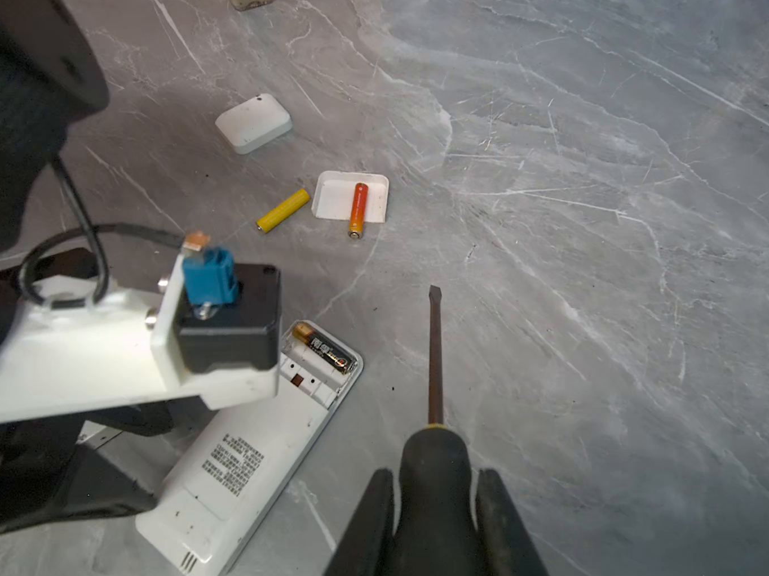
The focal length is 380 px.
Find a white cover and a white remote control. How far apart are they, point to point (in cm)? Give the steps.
White cover: pixel (336, 193), depth ≈ 30.3 cm
White remote control: pixel (251, 458), depth ≈ 21.3 cm
Offset across the image ≈ 15.9 cm
Depth offset = 30.3 − 21.3 = 9.0 cm
Distance = √(offset across the image² + depth offset²) = √(15.9² + 9.0²) = 18.3 cm
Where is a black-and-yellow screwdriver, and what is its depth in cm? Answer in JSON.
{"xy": [434, 354], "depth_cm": 14.8}
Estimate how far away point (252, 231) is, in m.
0.287
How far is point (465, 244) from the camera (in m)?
0.293
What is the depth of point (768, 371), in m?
0.262
